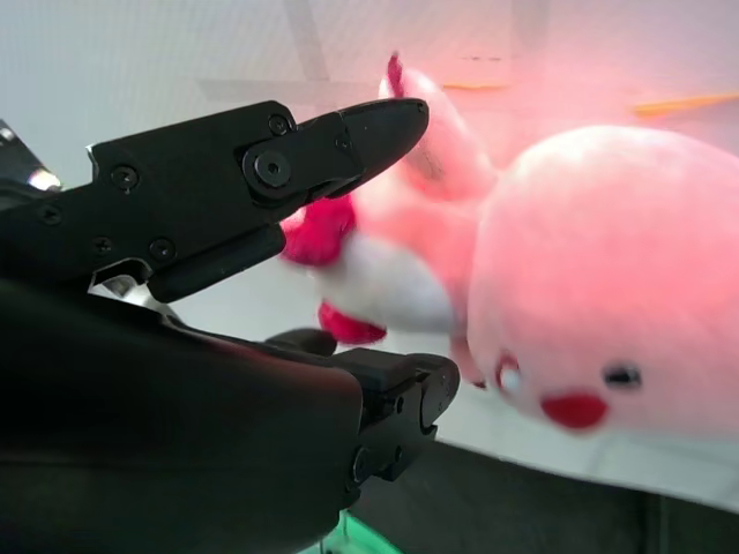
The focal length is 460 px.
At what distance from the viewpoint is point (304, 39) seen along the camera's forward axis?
0.576ft

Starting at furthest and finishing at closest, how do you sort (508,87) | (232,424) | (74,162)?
(74,162) > (508,87) > (232,424)

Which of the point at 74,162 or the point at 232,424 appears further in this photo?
the point at 74,162

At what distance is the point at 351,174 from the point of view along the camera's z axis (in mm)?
96

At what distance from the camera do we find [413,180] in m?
0.148

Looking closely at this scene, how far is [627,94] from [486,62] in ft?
0.156

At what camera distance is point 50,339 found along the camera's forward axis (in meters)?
0.051

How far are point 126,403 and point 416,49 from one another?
0.501 ft

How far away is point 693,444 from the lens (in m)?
0.300

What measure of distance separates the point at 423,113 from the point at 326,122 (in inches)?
1.29

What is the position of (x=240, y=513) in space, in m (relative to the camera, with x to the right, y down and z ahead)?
(-0.020, 0.035, 0.068)

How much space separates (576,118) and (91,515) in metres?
0.174

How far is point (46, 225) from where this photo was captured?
0.200ft

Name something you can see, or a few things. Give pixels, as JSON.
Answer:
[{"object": "doll", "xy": [601, 266]}]

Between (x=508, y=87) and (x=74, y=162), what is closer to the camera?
(x=508, y=87)

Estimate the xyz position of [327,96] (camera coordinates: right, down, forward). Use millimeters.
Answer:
(-19, -78, 192)

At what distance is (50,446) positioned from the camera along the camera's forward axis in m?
0.050

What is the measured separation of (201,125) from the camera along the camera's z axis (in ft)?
0.249
